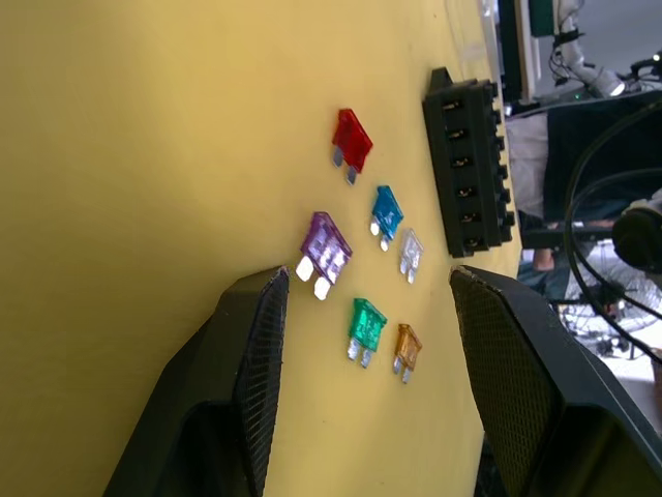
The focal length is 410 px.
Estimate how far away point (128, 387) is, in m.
0.068
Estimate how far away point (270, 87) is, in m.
0.104
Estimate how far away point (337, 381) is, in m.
0.120
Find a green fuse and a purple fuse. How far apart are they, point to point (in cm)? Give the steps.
Green fuse: pixel (368, 321), depth ≈ 13.5 cm
Purple fuse: pixel (327, 253), depth ≈ 11.7 cm
Offset across the image ≈ 2.7 cm
Depth offset = 13.5 - 11.7 = 1.8 cm
Total distance = √(offset across the image² + depth offset²) = √(2.7² + 1.8²) = 3.2 cm
